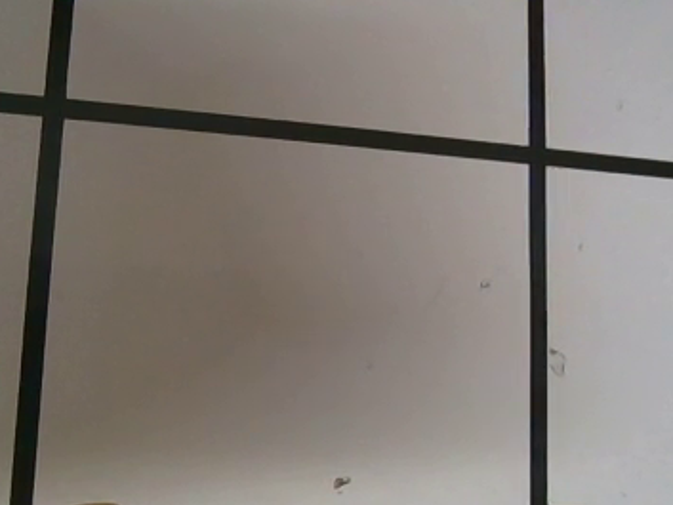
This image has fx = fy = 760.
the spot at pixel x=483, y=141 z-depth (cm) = 16
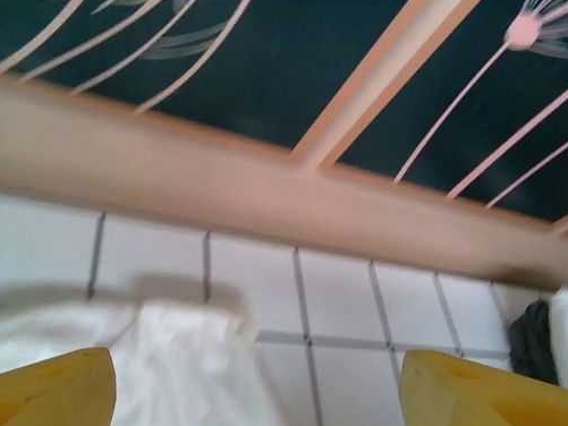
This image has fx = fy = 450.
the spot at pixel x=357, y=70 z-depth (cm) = 32
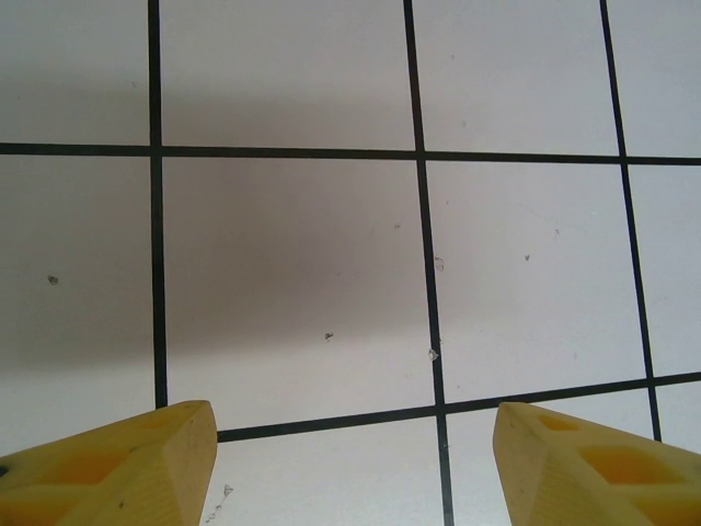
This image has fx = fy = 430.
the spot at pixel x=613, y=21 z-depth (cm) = 20
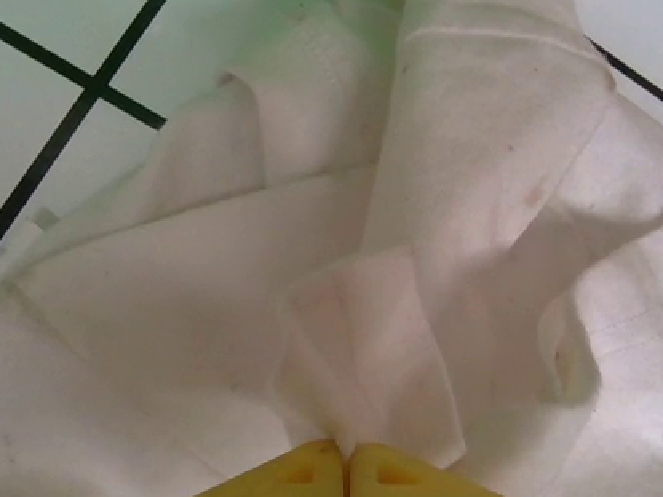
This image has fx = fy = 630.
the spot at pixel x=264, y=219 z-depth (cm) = 15
